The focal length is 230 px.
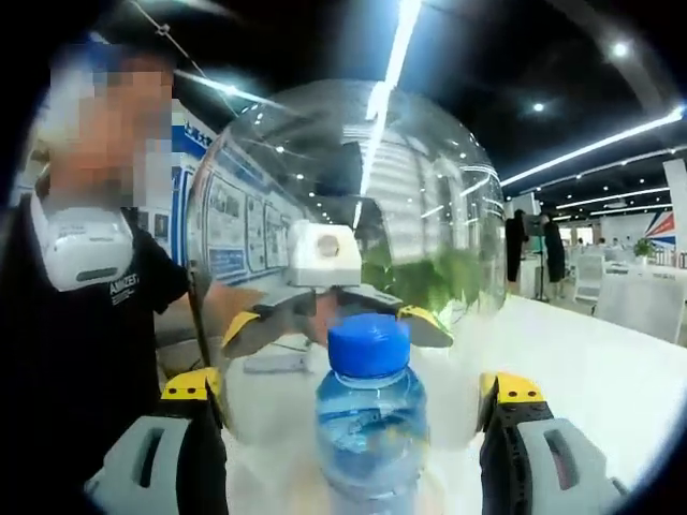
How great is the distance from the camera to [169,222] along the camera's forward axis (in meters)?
1.475

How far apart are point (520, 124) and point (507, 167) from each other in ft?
4.298

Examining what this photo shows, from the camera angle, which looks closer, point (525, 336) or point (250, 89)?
point (525, 336)

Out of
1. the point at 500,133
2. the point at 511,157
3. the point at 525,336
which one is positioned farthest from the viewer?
the point at 511,157

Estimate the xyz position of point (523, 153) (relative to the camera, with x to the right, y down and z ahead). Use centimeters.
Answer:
(287.9, -186.5, 267.3)

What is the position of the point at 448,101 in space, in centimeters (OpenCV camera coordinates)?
(119.9, -205.1, 211.7)

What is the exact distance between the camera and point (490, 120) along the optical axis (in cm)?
223.4

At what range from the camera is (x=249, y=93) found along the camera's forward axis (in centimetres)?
186.6

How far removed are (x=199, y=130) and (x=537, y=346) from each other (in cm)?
302.8

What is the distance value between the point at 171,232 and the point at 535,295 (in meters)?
5.035

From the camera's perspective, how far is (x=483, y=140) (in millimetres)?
2717

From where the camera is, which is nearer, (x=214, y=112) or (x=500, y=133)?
(x=214, y=112)

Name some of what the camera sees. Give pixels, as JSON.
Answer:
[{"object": "black shirt", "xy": [75, 354]}]

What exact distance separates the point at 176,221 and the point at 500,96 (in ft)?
12.358

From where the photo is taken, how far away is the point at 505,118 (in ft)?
6.809

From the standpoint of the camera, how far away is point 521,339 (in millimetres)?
479

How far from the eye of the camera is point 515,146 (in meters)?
2.571

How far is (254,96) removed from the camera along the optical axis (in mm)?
1954
